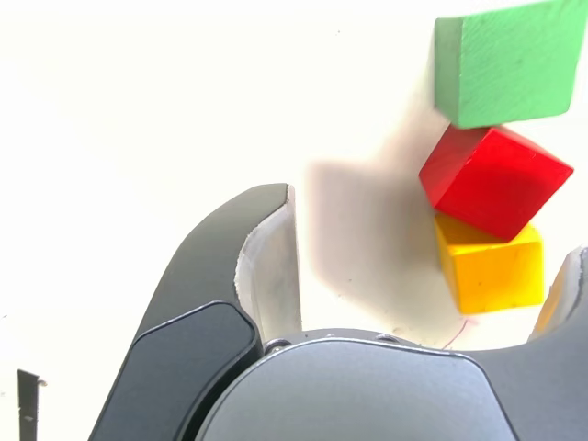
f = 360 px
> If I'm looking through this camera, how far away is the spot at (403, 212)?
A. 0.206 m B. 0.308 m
A. 0.206 m
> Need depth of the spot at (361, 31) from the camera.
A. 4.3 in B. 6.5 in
B. 6.5 in
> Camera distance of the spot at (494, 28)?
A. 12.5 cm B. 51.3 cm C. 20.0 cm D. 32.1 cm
A. 12.5 cm
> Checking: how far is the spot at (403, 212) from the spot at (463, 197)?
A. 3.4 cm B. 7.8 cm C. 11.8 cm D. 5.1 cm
D. 5.1 cm
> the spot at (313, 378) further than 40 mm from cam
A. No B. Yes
B. Yes
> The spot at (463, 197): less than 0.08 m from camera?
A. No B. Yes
A. No
